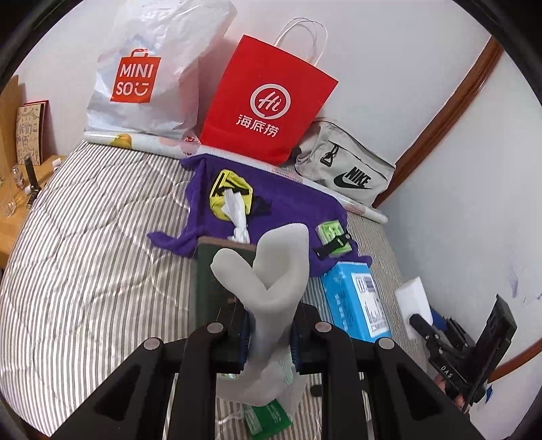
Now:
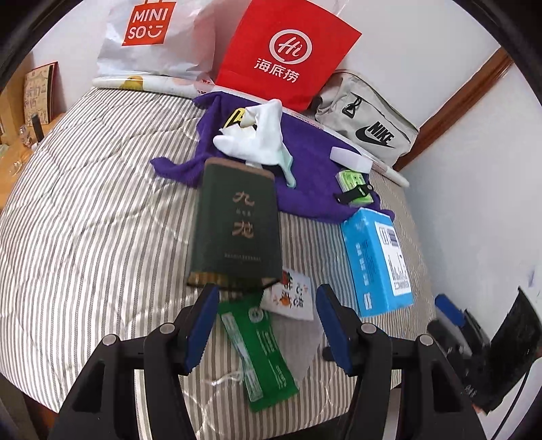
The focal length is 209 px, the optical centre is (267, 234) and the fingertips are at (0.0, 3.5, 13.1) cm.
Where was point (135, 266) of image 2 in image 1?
[144, 331]
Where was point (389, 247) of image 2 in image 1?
[365, 294]
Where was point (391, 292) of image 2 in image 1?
[368, 334]
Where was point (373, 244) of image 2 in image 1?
[350, 295]
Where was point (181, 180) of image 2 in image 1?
[176, 252]
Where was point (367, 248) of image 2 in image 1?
[345, 298]
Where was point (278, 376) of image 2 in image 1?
[273, 412]
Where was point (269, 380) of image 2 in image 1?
[266, 417]
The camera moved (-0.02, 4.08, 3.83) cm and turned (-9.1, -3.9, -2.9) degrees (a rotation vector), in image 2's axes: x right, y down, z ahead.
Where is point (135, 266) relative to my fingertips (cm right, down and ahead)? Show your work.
Match in image 1: (144, 331)
Lens distortion: too large to triangulate
Estimated depth ≈ 17.5 cm
Right of the camera ≈ -13.1 cm
Down from the camera ≈ 3.1 cm
Offset = (right, down, depth) − fingertips = (-13.1, 3.1, 17.5) − (0.0, 3.5, 13.1) = (-13.1, -0.4, 4.4) cm
Would closing now pinch that exact spot? no
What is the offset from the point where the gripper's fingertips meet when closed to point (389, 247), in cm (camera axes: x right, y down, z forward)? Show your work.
Match in image 1: (365, 294)
Lens distortion: too large to triangulate
Estimated depth ≈ 27.5 cm
Right of the camera ≈ 18.3 cm
Down from the camera ≈ 1.9 cm
Offset = (right, down, depth) − fingertips = (18.3, 1.9, 27.5) − (0.0, 3.5, 13.1) = (18.3, -1.6, 14.4) cm
Would closing now pinch that exact spot? no
